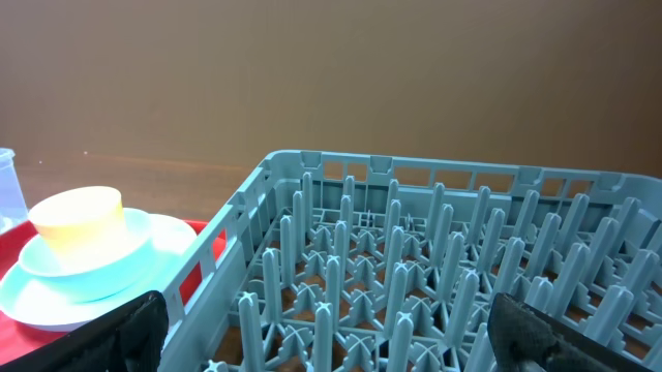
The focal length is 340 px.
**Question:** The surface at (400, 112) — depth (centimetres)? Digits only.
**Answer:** 57.5

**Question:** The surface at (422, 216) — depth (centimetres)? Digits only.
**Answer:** 45.9

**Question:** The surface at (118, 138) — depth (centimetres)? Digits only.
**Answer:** 68.8

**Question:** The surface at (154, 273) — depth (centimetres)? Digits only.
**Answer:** 36.0

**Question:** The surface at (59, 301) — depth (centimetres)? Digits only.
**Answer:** 31.6

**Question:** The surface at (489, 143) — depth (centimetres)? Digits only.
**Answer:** 57.4

